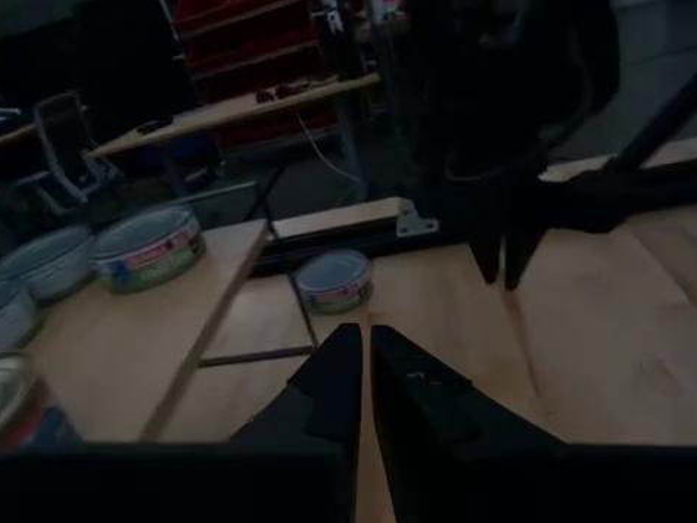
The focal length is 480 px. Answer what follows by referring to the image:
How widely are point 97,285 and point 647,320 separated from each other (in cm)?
45.0

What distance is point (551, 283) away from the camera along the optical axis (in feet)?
1.558

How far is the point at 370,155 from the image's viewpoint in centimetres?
321.1

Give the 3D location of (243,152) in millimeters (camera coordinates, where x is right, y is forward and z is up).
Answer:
(-778, 3502, 805)

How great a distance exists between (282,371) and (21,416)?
29.4 centimetres

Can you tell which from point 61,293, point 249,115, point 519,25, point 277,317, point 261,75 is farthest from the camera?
point 261,75

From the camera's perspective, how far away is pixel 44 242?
39.3cm

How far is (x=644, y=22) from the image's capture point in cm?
369.6

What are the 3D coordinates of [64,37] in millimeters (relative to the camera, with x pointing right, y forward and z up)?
(-2192, 3559, 1726)

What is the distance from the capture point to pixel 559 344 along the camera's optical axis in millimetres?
402

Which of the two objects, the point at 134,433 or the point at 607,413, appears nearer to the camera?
the point at 134,433

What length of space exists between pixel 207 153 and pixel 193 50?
819 mm

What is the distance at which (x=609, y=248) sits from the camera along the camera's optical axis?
50.4 cm

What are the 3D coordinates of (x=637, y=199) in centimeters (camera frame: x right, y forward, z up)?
(32.4, 54.9, 7.0)

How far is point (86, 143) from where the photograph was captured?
3.181 meters

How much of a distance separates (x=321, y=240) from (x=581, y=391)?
387 millimetres

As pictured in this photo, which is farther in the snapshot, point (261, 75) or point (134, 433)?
point (261, 75)

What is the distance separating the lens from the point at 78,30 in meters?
3.549

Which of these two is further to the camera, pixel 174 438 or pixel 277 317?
pixel 277 317

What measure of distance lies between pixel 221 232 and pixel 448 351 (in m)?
0.225

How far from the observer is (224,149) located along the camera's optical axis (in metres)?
3.459

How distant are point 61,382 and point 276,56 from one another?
11.361 ft

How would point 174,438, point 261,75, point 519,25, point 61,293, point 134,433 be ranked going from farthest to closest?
point 261,75 → point 174,438 → point 61,293 → point 519,25 → point 134,433
